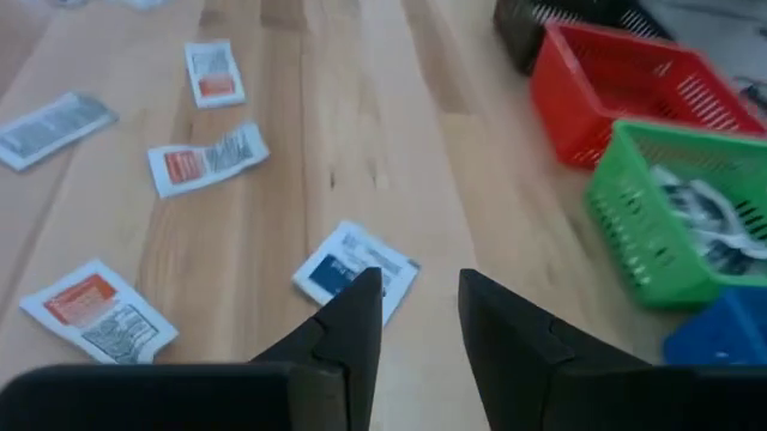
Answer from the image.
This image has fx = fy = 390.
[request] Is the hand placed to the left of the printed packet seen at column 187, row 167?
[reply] no
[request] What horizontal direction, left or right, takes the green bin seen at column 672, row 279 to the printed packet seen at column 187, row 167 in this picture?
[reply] left
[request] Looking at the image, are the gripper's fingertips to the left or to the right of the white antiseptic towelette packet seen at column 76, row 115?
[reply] right
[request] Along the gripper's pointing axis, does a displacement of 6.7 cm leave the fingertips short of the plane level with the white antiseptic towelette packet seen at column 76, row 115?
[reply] yes
